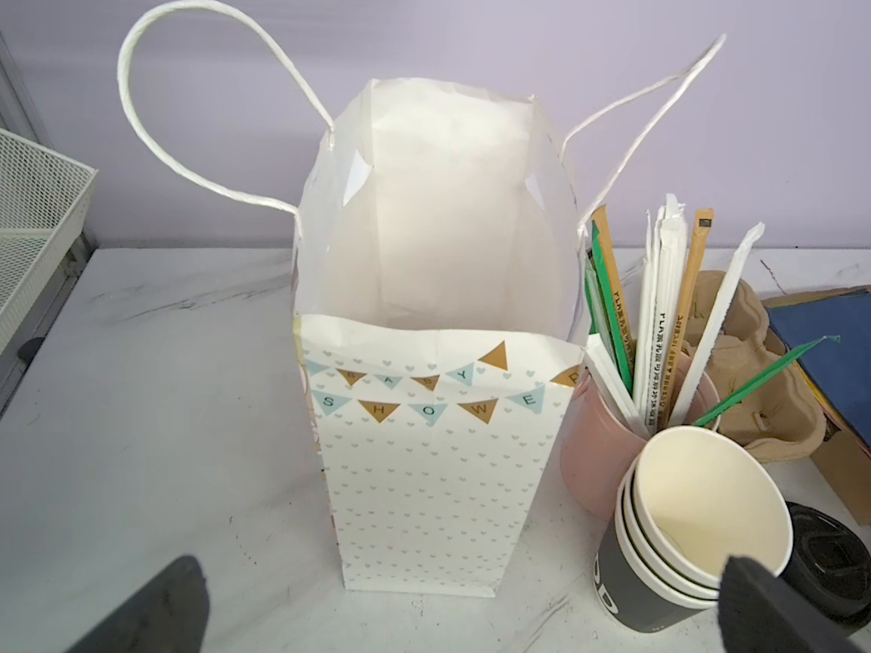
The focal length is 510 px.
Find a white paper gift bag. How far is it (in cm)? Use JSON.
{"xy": [440, 218], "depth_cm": 40.3}
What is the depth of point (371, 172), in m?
0.359
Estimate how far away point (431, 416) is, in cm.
22.3
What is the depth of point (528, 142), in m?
0.354
